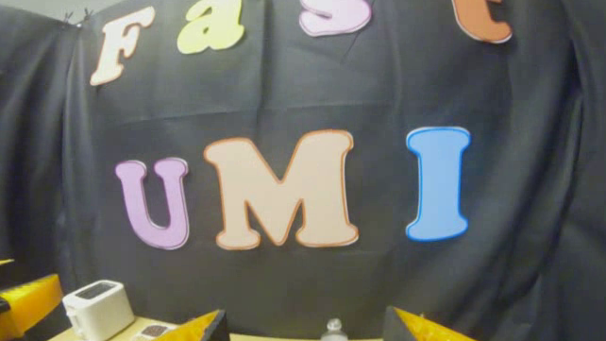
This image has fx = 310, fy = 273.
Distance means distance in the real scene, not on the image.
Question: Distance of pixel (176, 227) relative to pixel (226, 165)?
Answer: 25.2 centimeters

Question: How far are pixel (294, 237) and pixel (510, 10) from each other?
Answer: 92.8 centimeters

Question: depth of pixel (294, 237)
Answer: 73.1 centimeters

